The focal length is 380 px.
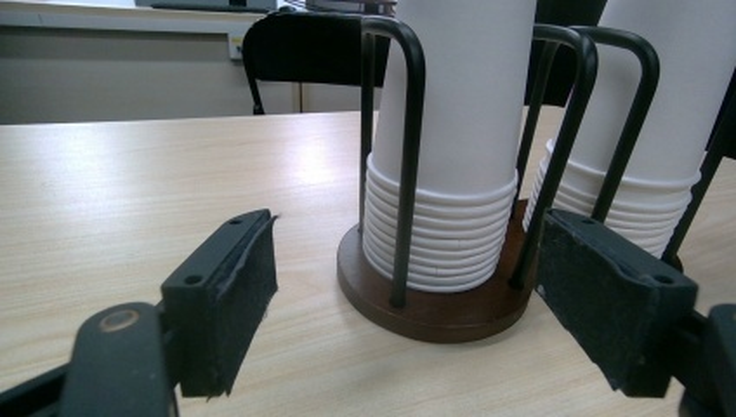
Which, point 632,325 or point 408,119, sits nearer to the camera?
point 632,325

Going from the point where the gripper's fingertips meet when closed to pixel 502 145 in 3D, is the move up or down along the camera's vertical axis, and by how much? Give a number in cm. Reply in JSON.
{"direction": "up", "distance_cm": 3.4}

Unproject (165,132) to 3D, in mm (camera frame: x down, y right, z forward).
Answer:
(-84, -223, 413)

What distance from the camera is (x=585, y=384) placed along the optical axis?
158mm

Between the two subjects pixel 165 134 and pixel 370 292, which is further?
pixel 165 134

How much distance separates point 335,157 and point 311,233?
0.14 meters

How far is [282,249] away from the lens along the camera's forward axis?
0.23m

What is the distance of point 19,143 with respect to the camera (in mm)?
362

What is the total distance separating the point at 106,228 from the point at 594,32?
0.969 ft

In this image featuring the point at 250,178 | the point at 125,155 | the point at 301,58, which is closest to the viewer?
the point at 250,178

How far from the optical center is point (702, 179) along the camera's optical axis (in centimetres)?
20.0

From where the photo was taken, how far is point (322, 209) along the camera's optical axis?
11.04 inches

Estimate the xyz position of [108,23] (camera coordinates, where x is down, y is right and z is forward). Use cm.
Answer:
(-60.6, -85.0, 122.1)

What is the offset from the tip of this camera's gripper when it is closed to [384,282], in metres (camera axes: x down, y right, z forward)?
(0.030, -0.001, 0.078)

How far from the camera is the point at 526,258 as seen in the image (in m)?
0.18

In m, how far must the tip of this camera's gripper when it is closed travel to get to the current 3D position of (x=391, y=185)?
0.06

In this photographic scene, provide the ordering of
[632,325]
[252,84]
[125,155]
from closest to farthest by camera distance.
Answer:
[632,325], [125,155], [252,84]

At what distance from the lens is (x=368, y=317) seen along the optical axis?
182 millimetres

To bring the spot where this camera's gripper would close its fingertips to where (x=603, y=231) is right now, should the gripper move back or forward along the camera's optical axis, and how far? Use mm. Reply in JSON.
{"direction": "back", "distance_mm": 28}

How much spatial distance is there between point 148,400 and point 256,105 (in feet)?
3.71

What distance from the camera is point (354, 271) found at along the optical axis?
0.20m

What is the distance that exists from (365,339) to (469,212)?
0.245 feet

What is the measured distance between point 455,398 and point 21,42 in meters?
1.64

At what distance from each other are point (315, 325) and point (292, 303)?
0.065 ft

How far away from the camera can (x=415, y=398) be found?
0.487 feet

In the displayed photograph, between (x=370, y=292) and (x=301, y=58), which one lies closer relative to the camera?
(x=370, y=292)

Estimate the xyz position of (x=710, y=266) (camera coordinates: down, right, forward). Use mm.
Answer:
(37, 217, 237)
